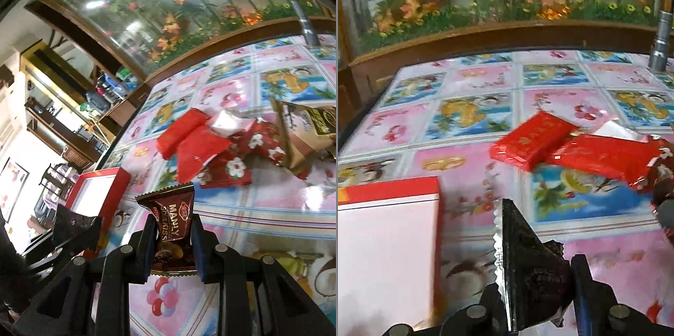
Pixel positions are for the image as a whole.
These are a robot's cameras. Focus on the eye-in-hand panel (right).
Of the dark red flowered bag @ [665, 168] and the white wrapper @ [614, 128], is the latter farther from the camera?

yes

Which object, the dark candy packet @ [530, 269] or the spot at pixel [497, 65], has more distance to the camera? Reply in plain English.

The spot at pixel [497, 65].

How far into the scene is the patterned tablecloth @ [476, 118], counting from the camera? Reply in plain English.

37.1 centimetres, roughly.

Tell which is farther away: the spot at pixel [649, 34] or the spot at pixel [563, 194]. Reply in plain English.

The spot at pixel [649, 34], by depth.

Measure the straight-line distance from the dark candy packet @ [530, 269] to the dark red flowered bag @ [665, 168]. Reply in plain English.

That's roughly 19.8 centimetres.

